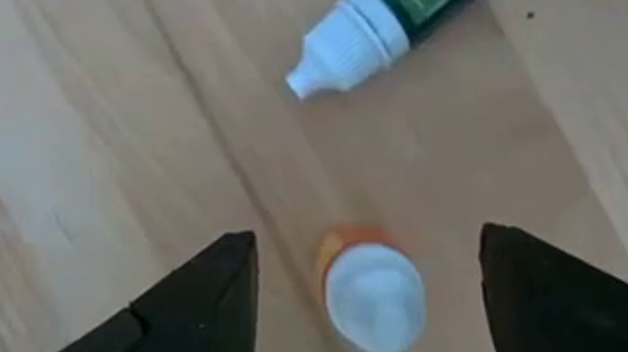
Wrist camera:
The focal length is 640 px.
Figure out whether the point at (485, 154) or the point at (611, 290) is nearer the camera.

the point at (611, 290)

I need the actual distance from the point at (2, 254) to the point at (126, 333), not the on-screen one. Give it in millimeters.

approximately 89 millimeters

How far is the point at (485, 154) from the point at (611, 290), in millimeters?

approximately 68 millimeters

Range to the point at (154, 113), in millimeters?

approximately 141 millimeters

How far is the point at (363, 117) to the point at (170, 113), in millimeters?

approximately 43 millimeters

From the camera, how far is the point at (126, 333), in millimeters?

approximately 69 millimeters

